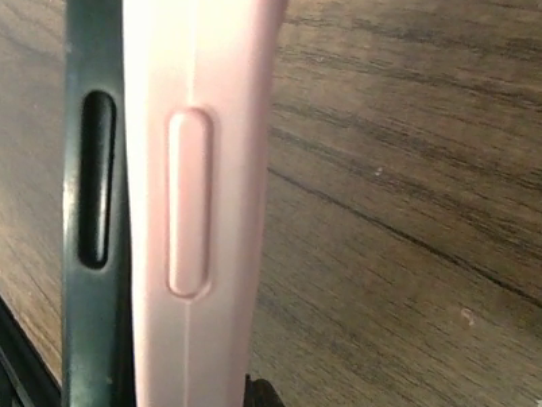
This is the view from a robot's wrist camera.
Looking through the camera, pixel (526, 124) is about 114 millimeters away.
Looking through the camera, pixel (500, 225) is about 119 millimeters away.
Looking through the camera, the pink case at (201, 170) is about 44 millimeters away.
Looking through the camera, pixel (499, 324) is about 120 millimeters away.
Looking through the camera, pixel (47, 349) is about 308 millimeters away.
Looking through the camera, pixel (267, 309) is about 170 millimeters away.
